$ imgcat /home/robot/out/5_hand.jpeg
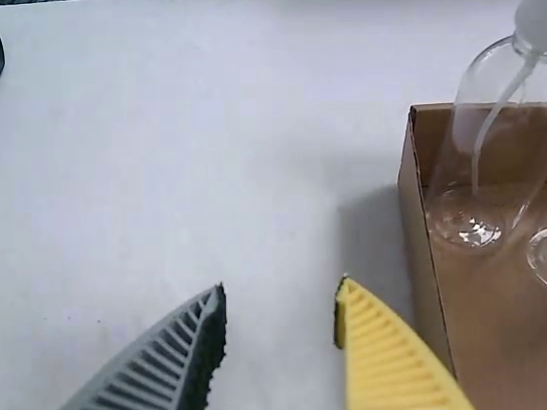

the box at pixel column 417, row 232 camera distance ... 19.9 cm
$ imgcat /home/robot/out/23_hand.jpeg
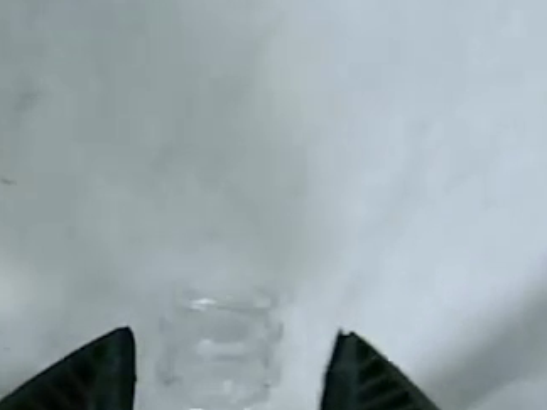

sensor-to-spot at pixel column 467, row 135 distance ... 14.5 cm
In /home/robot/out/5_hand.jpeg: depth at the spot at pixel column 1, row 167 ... 30.5 cm
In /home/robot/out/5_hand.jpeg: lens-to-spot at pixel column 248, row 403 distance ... 19.5 cm
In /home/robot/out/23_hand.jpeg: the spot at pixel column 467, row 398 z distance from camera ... 15.4 cm
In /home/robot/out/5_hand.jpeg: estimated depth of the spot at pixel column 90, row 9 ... 43.7 cm
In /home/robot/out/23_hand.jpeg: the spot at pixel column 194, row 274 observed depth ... 14.1 cm
